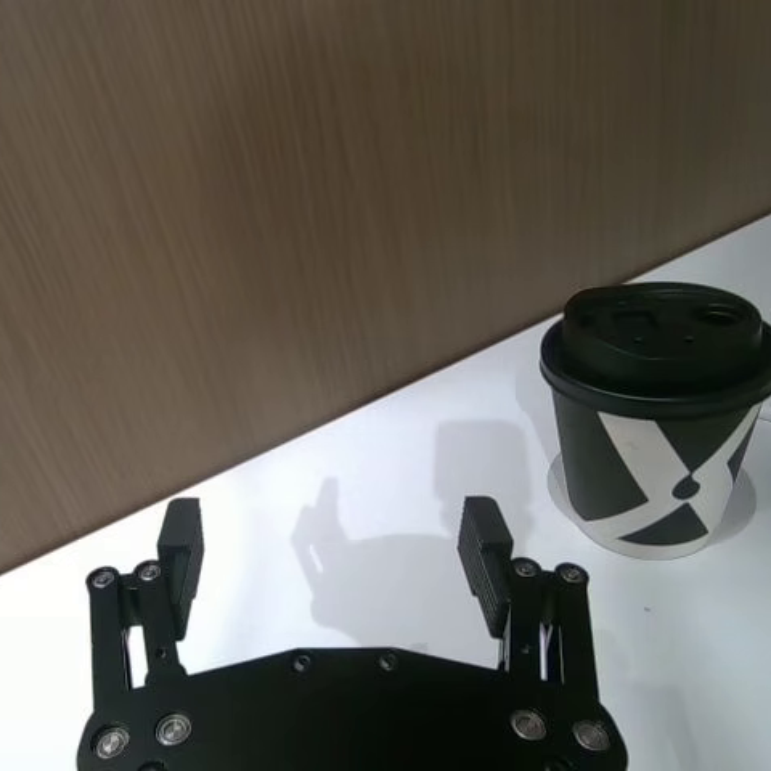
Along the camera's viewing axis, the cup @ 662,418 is 8.9 inches out.
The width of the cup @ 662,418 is 3.3 inches.
